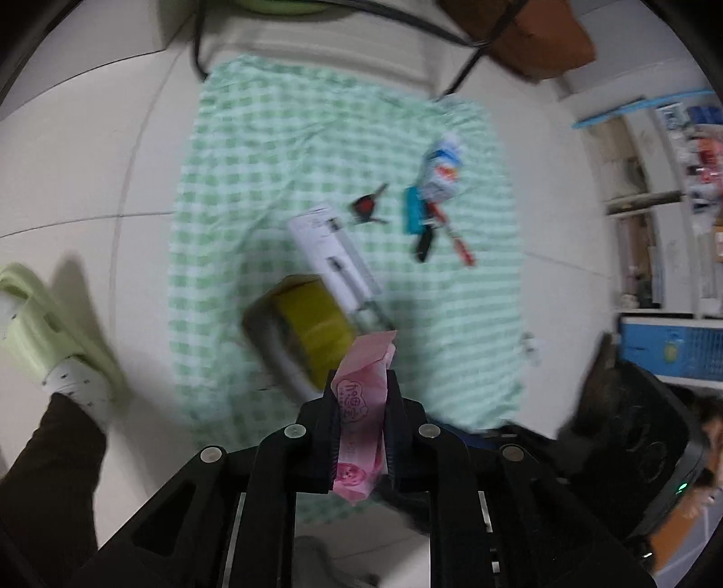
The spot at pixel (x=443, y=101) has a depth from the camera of 35 cm.
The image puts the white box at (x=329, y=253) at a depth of 32 cm.
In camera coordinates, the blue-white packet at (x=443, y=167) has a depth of 34 cm.
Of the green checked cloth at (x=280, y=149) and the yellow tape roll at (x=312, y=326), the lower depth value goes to the yellow tape roll.
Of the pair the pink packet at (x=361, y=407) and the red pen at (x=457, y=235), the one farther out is the red pen.
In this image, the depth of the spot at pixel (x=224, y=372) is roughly 28 cm.
